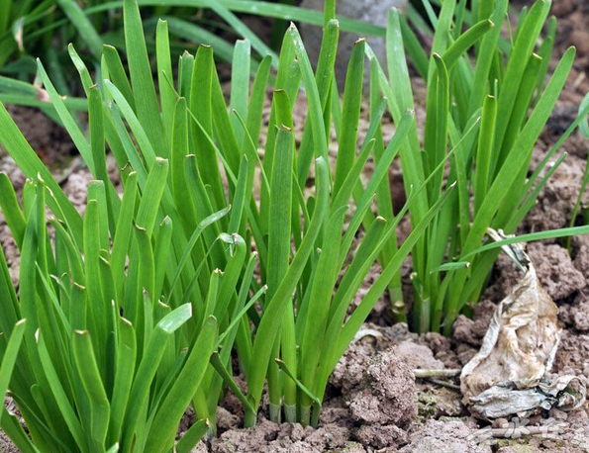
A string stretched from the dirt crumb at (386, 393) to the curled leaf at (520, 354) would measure 7.1cm.
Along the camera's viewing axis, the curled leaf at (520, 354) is 62.0cm out.
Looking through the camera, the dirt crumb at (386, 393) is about 59.1cm away.
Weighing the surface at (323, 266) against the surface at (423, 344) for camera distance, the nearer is the surface at (323, 266).
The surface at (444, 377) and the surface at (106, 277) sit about 19.2cm from each other.
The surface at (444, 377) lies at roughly 63.6cm from the camera.
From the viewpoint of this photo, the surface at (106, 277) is 51.9cm away.
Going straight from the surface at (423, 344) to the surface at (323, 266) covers 11.5cm.
